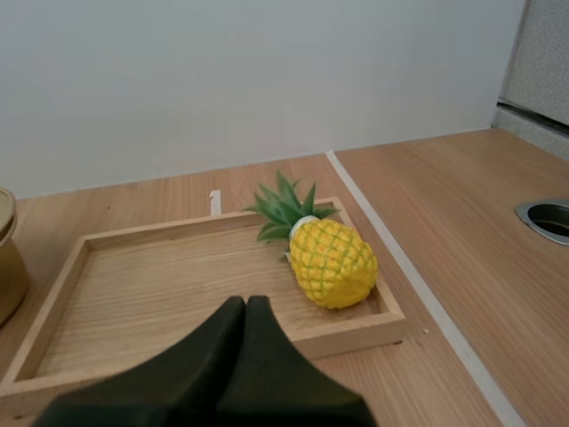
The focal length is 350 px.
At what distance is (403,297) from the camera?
0.889 ft

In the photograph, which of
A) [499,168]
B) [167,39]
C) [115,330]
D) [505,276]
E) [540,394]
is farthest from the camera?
[499,168]

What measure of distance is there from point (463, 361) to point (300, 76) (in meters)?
0.35

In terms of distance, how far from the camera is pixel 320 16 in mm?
395

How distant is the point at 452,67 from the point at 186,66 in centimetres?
34.7

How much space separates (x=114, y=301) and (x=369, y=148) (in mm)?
378

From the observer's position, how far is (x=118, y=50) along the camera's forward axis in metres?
0.38

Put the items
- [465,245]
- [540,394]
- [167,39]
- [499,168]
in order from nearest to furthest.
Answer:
[540,394], [465,245], [167,39], [499,168]

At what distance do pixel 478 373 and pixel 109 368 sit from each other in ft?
0.77

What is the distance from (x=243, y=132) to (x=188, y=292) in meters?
0.24

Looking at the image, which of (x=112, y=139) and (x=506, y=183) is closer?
(x=506, y=183)

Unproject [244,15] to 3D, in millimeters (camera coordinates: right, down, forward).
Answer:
(-46, -224, 380)

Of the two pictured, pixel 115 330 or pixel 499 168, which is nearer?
pixel 115 330

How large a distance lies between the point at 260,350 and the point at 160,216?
35.1cm

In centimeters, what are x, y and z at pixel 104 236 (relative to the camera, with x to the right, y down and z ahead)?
(-17.7, 1.9, 33.4)

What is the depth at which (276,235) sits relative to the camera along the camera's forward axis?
284 millimetres

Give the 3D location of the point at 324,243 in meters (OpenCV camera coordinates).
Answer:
(0.026, 0.018, 0.234)

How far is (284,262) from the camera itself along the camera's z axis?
1.005 ft

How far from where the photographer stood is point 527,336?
23.5 centimetres

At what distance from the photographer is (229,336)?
0.279 ft

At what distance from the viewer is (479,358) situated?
0.738 feet

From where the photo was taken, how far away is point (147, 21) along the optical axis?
14.46 inches

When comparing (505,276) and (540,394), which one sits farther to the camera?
(505,276)
